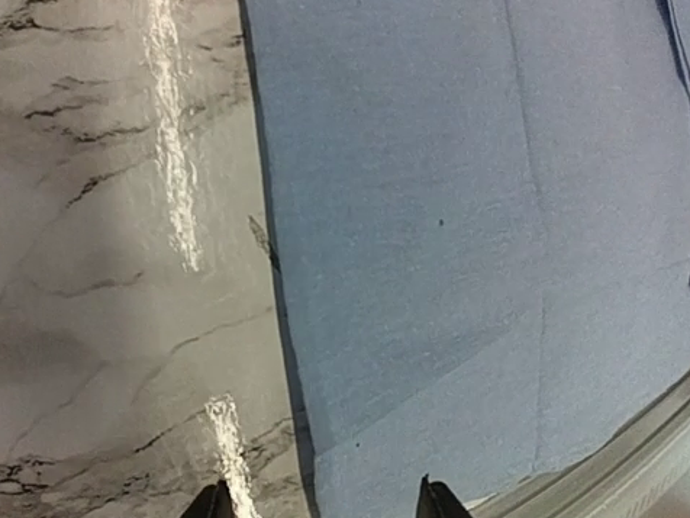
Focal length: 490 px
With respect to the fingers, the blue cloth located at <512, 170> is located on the right.
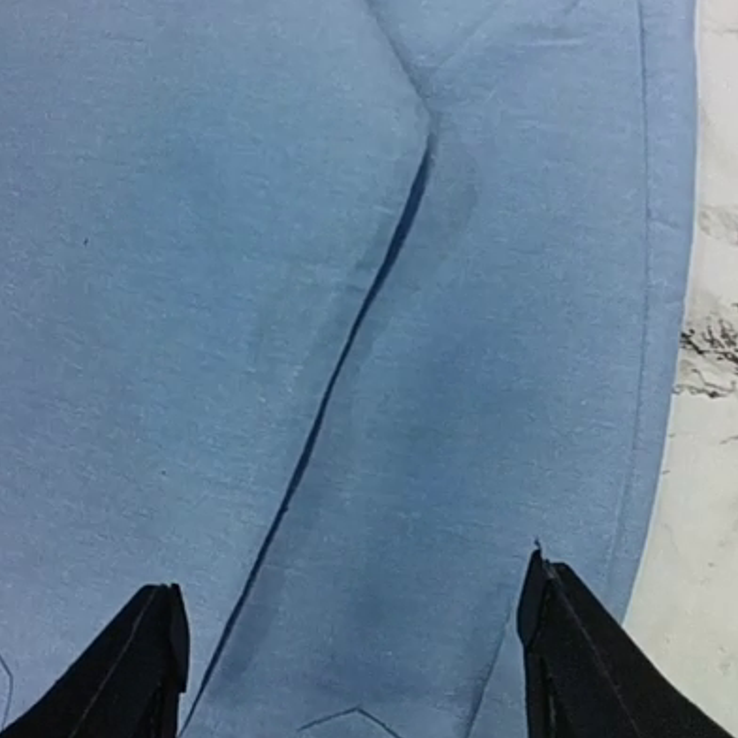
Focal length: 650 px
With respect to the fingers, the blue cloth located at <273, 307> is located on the left.
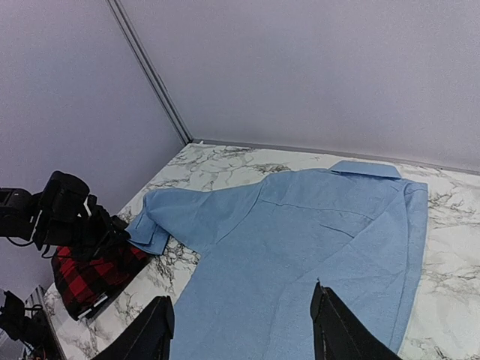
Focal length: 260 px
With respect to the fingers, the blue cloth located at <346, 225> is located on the right.
